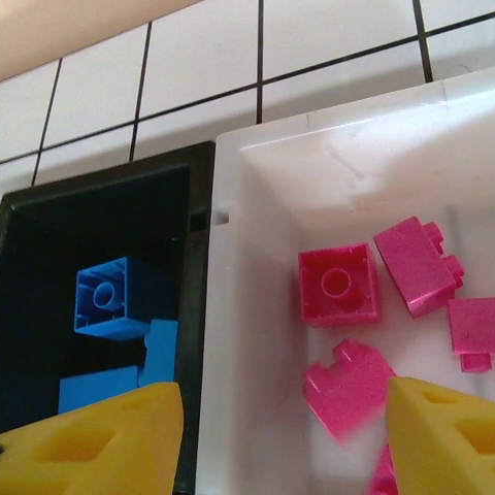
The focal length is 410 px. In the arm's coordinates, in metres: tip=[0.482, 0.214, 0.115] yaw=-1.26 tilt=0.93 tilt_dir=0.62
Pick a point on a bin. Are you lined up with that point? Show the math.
Bin: at (284, 175)
Going straight down, the gripper lands at: (353, 410)
Error right in the picture: about -0.010 m
Error up in the picture: about 0.086 m
Picture right, in the arm's axes = (cos(yaw), sin(yaw)) = (cos(-1.26), sin(-1.26)) = (0.306, -0.952)
Picture up, in the arm's axes = (-sin(yaw), cos(yaw)) = (0.952, 0.306)
Move = error right * picture right + error up * picture up = -0.010 * (0.306, -0.952) + 0.086 * (0.952, 0.306) = (0.079, 0.036) m
New position = tip + move = (0.482, 0.214) + (0.079, 0.036) = (0.561, 0.250) m
Distance to move = sqrt(0.079^2 + 0.036^2) = 0.087 m
Lined up (within 0.02 m)? 0.087 >= 0.02, so no
